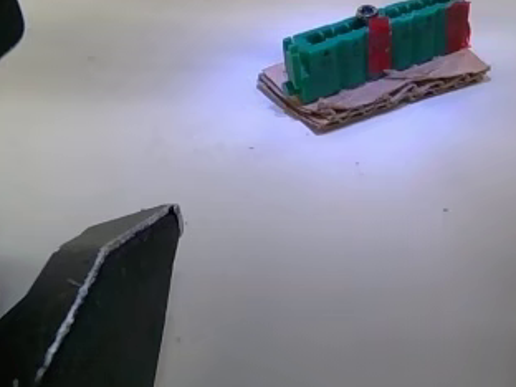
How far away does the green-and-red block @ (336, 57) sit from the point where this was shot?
15.4 cm
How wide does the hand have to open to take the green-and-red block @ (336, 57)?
1.5 cm
